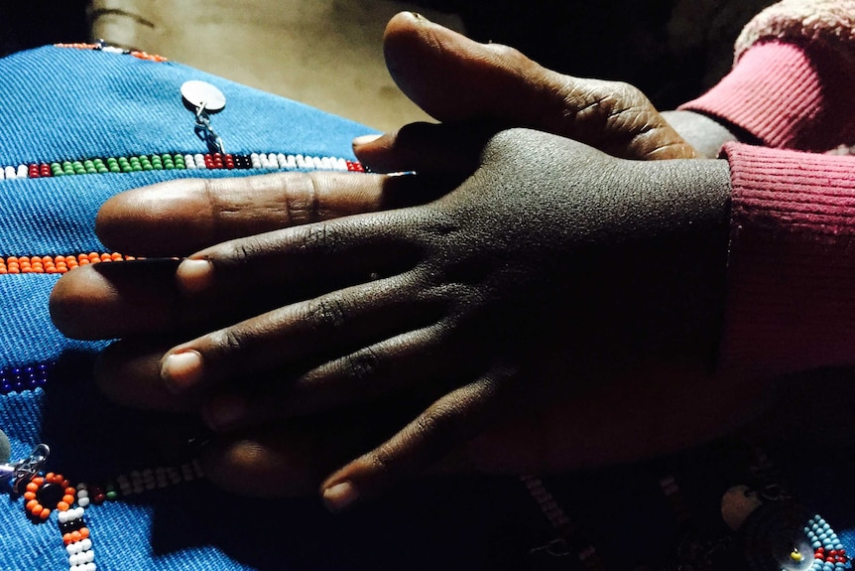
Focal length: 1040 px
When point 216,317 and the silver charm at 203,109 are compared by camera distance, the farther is the silver charm at 203,109.
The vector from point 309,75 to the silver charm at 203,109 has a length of 18.7 cm.
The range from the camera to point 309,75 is 65.8 cm.
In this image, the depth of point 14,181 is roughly 42.5 cm.
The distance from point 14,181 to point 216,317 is 11.0 cm.
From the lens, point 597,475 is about 43.2 cm away.
